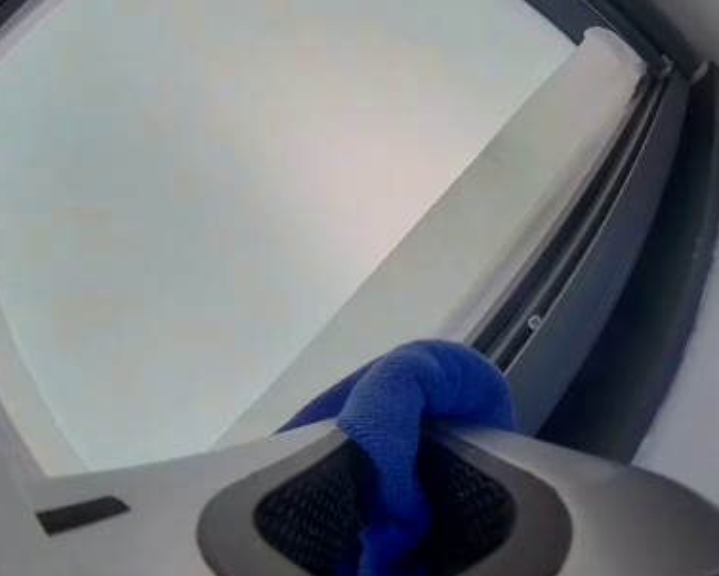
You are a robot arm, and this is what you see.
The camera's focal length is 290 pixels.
Along the viewing direction, how far away is the blue cloth near (403, 422)? Round it.
Answer:
It's roughly 9 centimeters from the lens.
In the actual world, the blue cloth near (403, 422) is how far from the point at (542, 313)? Round it.
Answer:
I get 9 centimeters.
The point at (542, 313) closer than the point at (414, 31)? (Y/N)
Answer:
Y
Next, the distance between the point at (189, 351) and the point at (189, 149). Round it.
Answer:
14 centimeters
